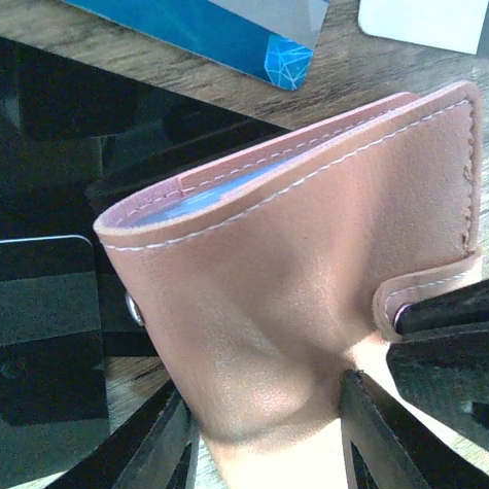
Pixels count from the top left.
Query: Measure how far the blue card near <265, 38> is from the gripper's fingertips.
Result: Roughly 7.7 centimetres
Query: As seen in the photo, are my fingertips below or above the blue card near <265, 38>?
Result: Below
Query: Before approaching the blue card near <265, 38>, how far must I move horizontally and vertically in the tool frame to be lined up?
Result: 0.1 centimetres to the left, 7.6 centimetres up
